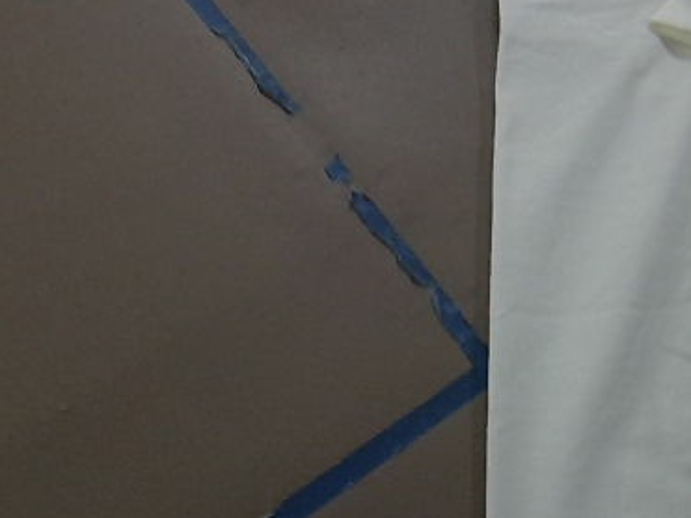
Between the stretched sleeve @ x=652, y=375 and the spot at pixel x=92, y=19, the one lying at greater depth is the spot at pixel x=92, y=19.
The range from the camera to the spot at pixel x=257, y=6 is 41cm.
Judging by eye, the spot at pixel x=164, y=109 is 38cm from the camera.
The spot at pixel x=351, y=418 is at a depth of 33cm.
The spot at pixel x=501, y=455 is at a depth of 33cm.
The spot at pixel x=252, y=148 is at a depth of 38cm.
